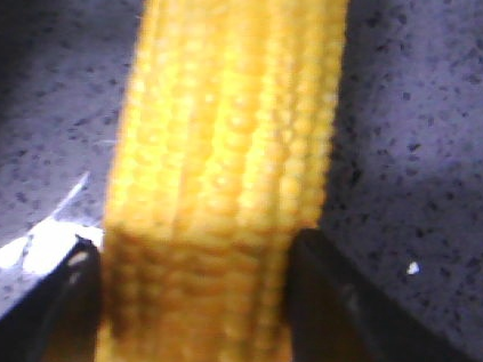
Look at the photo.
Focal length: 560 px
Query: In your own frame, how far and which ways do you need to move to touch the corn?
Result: You'd move 0.5 cm to the right, 2.2 cm up and 0.5 cm forward.
